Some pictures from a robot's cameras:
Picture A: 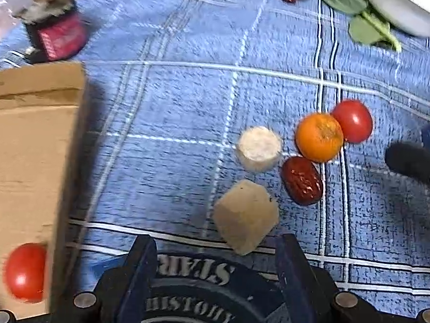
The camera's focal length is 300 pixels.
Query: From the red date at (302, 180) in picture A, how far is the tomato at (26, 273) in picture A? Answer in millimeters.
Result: They're about 158 mm apart.
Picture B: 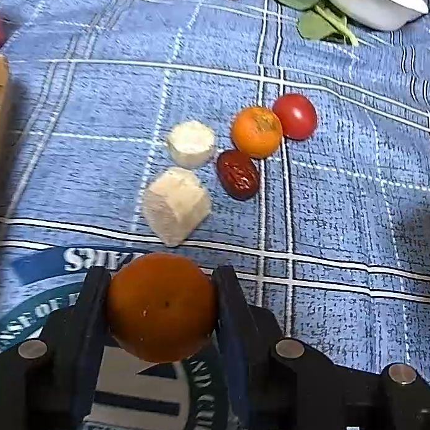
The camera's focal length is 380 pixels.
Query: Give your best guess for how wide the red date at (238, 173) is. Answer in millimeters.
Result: I'd say 22 mm.
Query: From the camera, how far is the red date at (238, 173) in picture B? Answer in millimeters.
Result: It's about 207 mm away.
